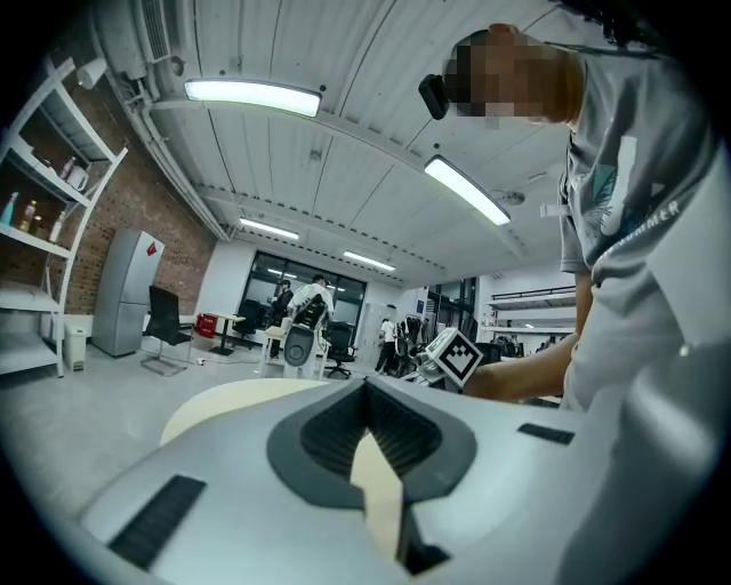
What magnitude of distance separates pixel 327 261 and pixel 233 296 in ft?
8.755

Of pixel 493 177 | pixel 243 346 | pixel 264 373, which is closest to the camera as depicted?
pixel 493 177

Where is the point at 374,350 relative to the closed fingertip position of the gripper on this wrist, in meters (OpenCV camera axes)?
(0.291, 1.640, 4.719)

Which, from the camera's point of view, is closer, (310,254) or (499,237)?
(499,237)

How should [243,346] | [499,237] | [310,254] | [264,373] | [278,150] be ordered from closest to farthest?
[278,150]
[499,237]
[264,373]
[243,346]
[310,254]

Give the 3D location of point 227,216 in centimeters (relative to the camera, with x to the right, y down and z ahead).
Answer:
(-320.2, -178.6, 322.7)

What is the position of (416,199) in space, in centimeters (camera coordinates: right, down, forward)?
(72.4, -127.9, 213.9)

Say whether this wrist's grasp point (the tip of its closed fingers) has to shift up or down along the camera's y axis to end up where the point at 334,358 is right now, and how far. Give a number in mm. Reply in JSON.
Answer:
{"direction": "down", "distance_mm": 1314}

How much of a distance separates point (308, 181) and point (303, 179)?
0.291 ft

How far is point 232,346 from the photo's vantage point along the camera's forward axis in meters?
3.265

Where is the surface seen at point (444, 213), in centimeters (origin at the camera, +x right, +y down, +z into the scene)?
(118.7, -115.9, 224.4)

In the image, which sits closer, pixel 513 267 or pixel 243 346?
pixel 513 267

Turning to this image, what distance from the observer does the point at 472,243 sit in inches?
109.43

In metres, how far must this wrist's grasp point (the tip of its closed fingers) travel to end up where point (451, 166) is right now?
1.740

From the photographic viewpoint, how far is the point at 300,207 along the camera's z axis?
278.7 centimetres

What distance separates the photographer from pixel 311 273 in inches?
183.69

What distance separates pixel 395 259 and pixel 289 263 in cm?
283.4

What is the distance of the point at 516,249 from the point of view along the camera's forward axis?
2289mm

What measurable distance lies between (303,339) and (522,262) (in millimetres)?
3861

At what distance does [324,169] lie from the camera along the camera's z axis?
191.0 centimetres

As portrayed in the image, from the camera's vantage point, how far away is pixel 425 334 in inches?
207.50

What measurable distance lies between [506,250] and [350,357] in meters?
3.809

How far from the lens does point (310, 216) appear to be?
3026 mm

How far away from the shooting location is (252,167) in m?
1.900

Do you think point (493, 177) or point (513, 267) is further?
point (513, 267)

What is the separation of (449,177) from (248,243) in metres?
4.667

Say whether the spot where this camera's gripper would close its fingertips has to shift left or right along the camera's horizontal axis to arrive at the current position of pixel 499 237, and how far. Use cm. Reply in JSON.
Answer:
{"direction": "right", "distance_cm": 201.6}
